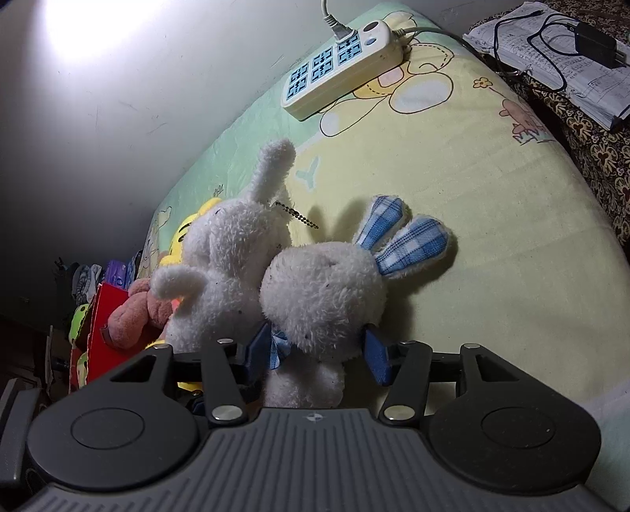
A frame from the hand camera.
Operator: How far into the scene is the spot at pixel (177, 194), counting from the camera? I need it in metres. Number only.
Robot: 0.620
Operator: What depth does the camera see the spot at pixel (515, 231) at? I need it in metres. Number only.
Robot: 0.143
Operator: Tell me the distance from the viewpoint to the spot at pixel (517, 246). I need it in metres. Number only.
Robot: 0.140
Operator: Taking 0.026 meters as the threshold, is the spot at pixel (178, 429) beyond it from the camera?
Robot: yes
